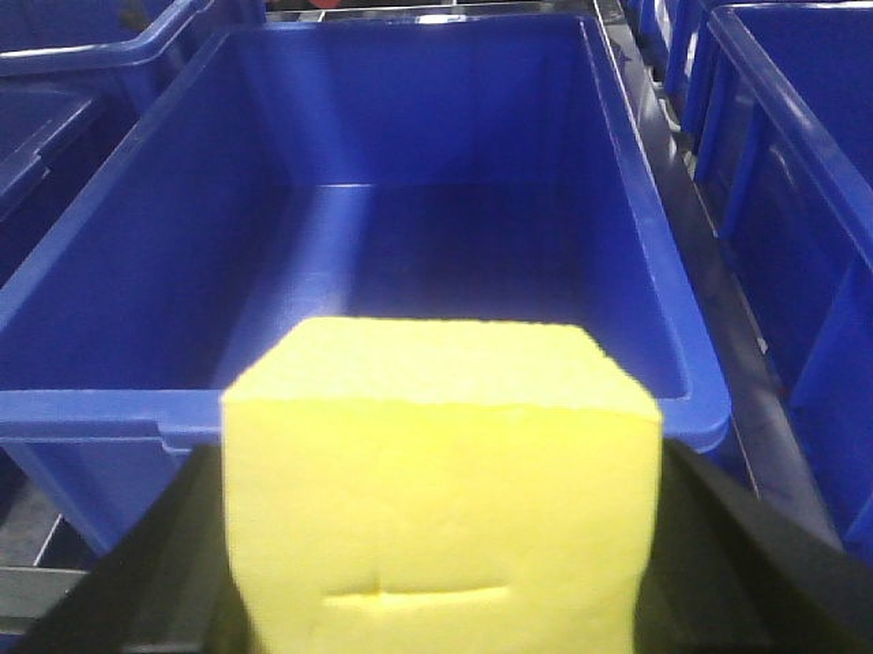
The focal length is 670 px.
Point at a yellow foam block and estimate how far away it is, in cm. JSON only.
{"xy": [441, 484], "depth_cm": 7.7}
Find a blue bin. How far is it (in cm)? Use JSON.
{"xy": [347, 166], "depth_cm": 72.3}
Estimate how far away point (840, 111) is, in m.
0.67
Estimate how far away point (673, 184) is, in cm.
69.0
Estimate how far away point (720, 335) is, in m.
0.53
